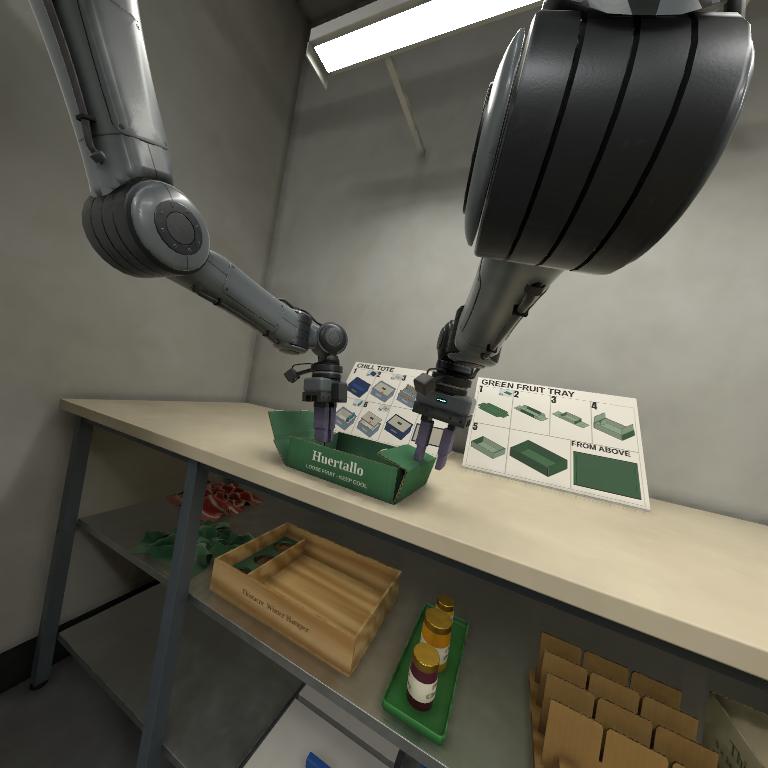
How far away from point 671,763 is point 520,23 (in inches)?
77.93

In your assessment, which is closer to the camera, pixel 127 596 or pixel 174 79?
pixel 174 79

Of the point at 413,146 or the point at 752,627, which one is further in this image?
the point at 413,146

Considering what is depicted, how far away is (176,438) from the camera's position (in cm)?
64.7

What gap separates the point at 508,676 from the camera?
60.8cm

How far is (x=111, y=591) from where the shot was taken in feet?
3.524

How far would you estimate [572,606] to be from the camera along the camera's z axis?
1.221ft

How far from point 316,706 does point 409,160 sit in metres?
1.855

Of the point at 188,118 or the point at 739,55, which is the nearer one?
the point at 739,55

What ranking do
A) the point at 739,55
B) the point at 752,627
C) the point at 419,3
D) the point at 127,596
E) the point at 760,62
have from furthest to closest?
the point at 127,596
the point at 760,62
the point at 419,3
the point at 752,627
the point at 739,55

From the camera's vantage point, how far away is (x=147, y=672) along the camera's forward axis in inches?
32.67

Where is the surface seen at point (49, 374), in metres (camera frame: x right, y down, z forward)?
(-0.961, -0.027, 0.853)

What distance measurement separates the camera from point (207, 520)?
3.243 ft

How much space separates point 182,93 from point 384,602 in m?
1.727

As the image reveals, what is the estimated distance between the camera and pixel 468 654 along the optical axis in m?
0.645

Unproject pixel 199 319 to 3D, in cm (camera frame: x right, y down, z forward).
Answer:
(-75.8, -26.5, 122.1)

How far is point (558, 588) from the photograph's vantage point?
0.344 metres

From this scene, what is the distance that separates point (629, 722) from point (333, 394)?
711 mm

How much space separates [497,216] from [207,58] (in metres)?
1.654

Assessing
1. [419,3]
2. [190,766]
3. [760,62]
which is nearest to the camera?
[190,766]

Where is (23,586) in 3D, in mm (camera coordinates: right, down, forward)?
(-1053, 592, 868)

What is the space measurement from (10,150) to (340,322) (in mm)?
976

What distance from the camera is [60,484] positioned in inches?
35.77
